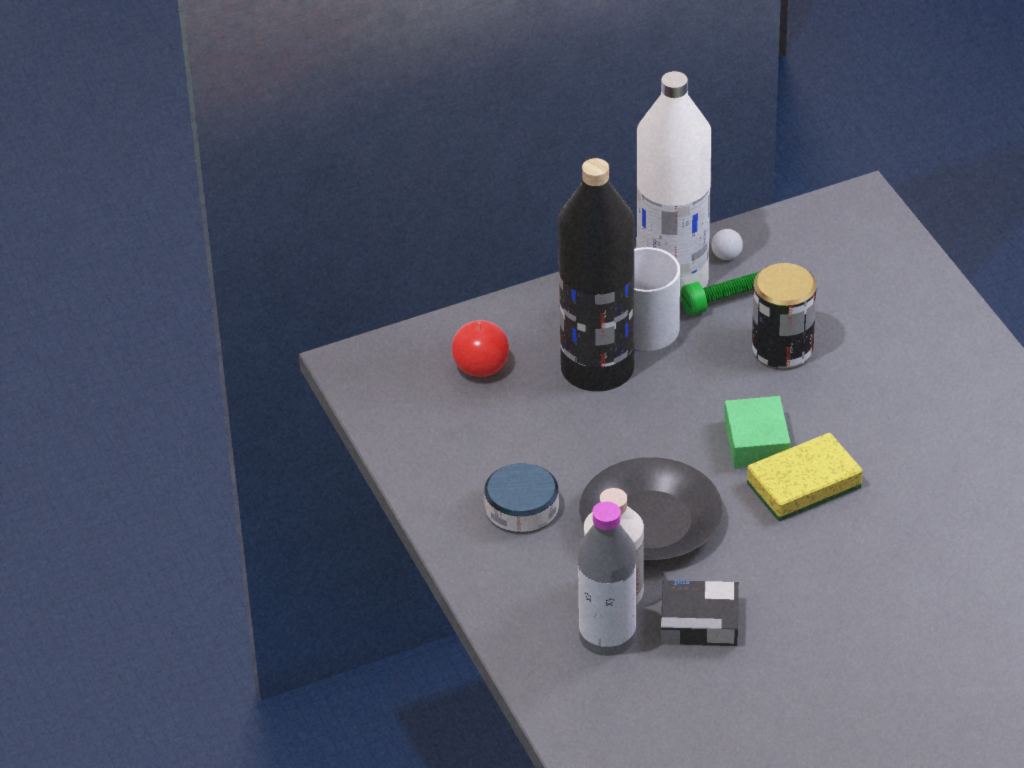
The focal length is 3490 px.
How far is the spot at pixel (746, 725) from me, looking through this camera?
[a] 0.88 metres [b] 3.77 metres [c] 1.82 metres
[b]
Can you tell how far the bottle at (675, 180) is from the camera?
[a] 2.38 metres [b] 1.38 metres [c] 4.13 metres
[c]
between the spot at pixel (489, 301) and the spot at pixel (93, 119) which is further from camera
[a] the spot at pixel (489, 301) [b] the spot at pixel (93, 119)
[b]
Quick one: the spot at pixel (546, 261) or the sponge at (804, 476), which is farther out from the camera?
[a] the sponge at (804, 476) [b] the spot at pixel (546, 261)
[b]
